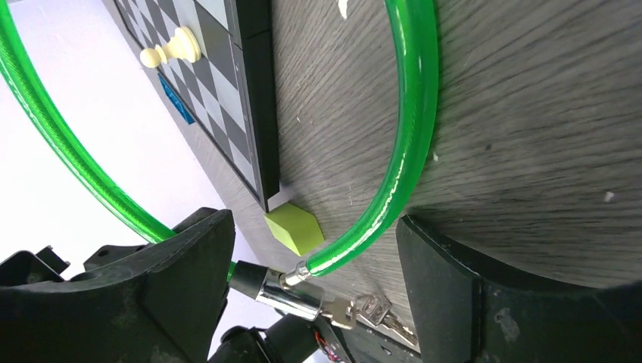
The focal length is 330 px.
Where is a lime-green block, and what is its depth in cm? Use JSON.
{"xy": [293, 223], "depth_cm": 24.8}
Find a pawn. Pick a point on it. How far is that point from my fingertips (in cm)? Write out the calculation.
Where the fingertips would meet: pixel (316, 219), depth ~ 14.9 cm
Pawn: pixel (181, 48), depth ~ 19.5 cm
Forward = object depth - fingertip depth = 19.5 - 14.9 = 4.6 cm
Right of the fingertips ~ -8.2 cm
Down from the fingertips ~ -9.7 cm
Straight-line distance = sqrt(forward**2 + right**2 + down**2) = sqrt(4.6**2 + (-8.2)**2 + (-9.7)**2) = 13.5 cm
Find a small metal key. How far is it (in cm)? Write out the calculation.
Location: (373, 305)
Opposite edges: (361, 295), (415, 345)
Size in the image = sqrt((415 - 361)**2 + (345 - 295)**2) = 74 px
Actual size ~ 4.7 cm
Distance from the camera = focal length * actual size / size in the image = 330 * 4.7 / 74 = 21.0 cm
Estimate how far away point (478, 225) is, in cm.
11.5
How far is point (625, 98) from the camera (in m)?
0.07
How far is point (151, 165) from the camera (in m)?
0.68
